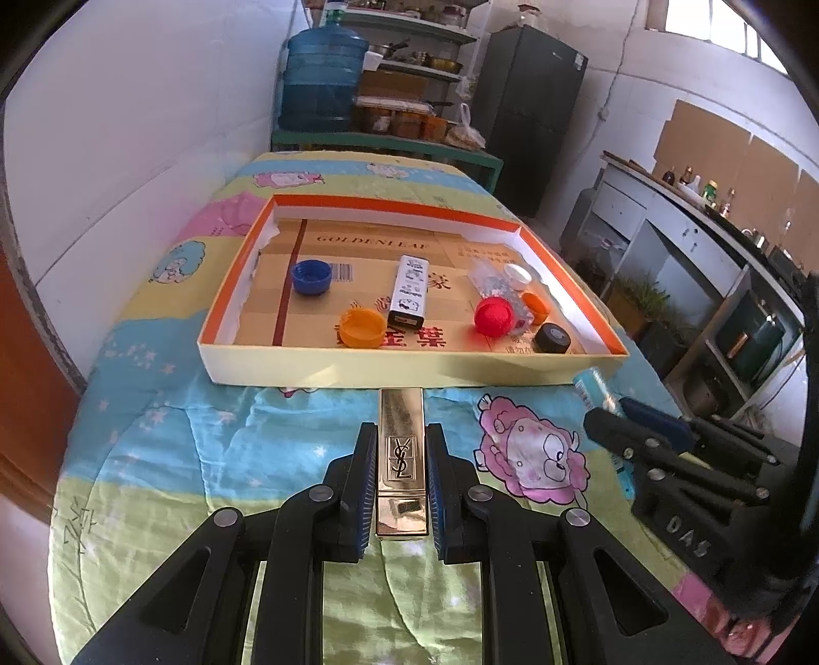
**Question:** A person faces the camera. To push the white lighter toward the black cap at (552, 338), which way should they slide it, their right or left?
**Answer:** Left.

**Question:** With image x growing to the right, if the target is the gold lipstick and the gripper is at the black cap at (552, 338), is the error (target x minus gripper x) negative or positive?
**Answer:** Negative.

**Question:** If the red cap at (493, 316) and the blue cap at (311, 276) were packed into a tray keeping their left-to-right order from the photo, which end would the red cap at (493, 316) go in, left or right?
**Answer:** Right.

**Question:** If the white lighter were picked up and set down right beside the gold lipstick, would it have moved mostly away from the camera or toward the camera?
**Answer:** Toward the camera.

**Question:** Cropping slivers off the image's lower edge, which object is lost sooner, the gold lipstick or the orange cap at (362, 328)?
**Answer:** The gold lipstick.

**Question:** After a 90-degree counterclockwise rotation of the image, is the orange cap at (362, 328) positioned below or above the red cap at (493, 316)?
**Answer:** Below.

